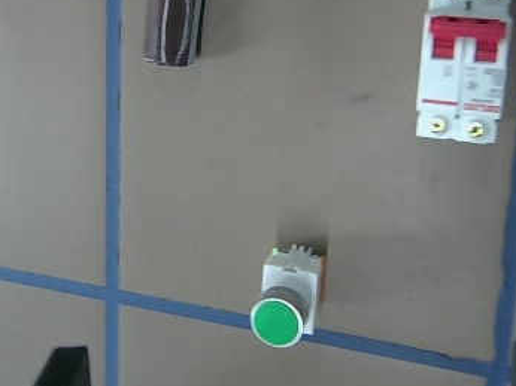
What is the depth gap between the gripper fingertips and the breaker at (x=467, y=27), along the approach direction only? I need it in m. 0.140 m
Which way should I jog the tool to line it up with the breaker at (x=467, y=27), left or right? right
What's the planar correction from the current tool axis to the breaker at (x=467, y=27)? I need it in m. 0.083 m to the right / 0.079 m up
